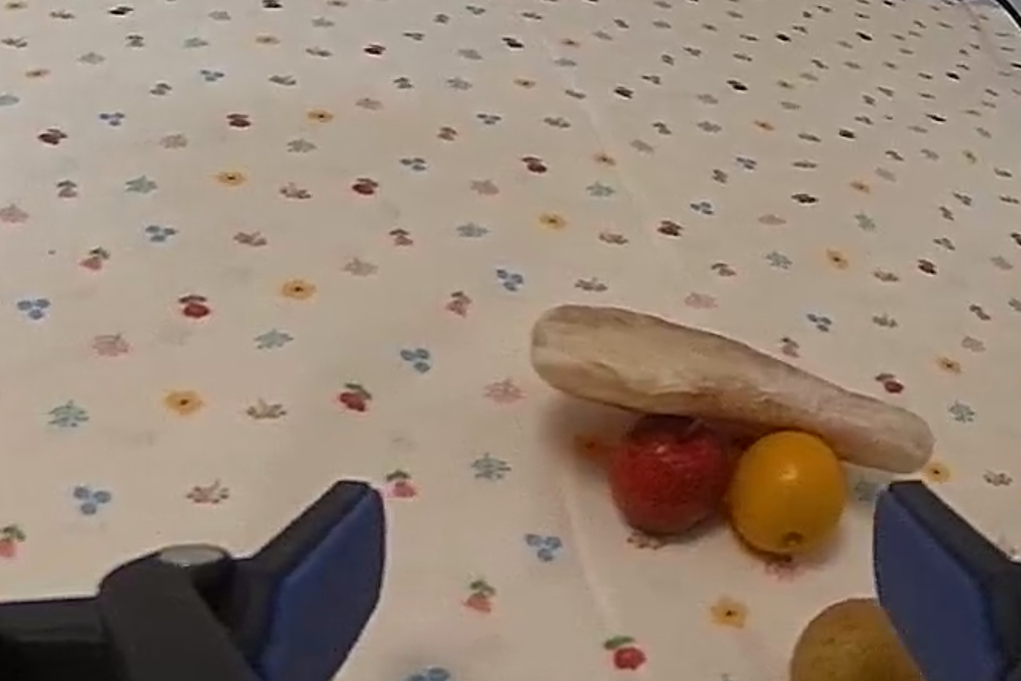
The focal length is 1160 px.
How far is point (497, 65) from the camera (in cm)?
40.0
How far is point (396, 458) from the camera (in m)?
0.232
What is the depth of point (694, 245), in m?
0.334
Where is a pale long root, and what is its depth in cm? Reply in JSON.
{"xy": [728, 380], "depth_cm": 23.3}
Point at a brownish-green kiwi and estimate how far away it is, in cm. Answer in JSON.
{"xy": [860, 667], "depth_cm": 19.4}
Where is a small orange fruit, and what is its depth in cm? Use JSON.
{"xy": [785, 494], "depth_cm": 22.9}
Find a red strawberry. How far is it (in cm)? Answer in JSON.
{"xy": [661, 473], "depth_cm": 22.9}
